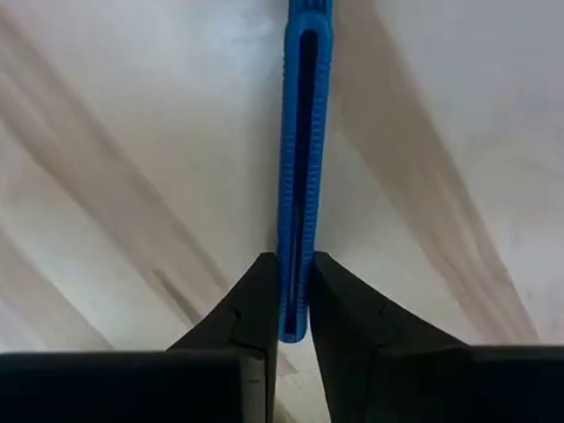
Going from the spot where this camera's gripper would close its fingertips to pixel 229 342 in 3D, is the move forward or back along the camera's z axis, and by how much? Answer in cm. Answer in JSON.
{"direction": "back", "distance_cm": 5.0}

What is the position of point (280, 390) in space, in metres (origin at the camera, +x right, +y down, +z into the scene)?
(-0.001, 0.065, 0.138)

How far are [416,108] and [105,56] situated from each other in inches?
3.04

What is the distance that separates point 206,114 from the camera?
0.10 m

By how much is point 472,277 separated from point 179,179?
0.281 feet

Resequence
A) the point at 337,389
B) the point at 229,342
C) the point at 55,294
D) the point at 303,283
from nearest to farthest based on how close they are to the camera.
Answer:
the point at 229,342
the point at 337,389
the point at 303,283
the point at 55,294

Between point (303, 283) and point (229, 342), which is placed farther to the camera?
point (303, 283)

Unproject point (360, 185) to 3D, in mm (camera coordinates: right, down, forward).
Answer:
(20, -7, 100)

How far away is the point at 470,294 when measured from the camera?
11.0cm

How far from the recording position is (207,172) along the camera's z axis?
104 millimetres

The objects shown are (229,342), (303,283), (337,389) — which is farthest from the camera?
(303,283)

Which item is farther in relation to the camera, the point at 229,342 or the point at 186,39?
the point at 186,39

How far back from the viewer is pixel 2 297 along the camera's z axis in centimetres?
13.7

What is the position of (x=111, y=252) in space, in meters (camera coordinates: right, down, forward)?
(-0.055, 0.013, 0.120)

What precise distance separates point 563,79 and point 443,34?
0.03 meters

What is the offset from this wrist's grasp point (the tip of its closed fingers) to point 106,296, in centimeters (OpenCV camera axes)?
(-6.6, 1.1, 2.0)

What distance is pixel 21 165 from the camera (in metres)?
0.11

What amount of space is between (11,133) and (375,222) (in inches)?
4.21

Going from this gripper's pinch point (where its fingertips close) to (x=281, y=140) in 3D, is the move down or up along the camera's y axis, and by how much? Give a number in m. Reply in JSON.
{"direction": "up", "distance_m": 0.035}

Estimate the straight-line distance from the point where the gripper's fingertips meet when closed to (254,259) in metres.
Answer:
0.01

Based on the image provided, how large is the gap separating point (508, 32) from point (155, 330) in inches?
5.21

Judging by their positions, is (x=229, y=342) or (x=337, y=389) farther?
(x=337, y=389)

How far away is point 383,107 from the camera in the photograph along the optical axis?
9.1 cm

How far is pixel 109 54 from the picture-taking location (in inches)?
3.67

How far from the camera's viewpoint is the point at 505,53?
83mm

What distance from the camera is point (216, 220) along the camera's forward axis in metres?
0.11

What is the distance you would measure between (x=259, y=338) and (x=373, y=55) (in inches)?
2.57
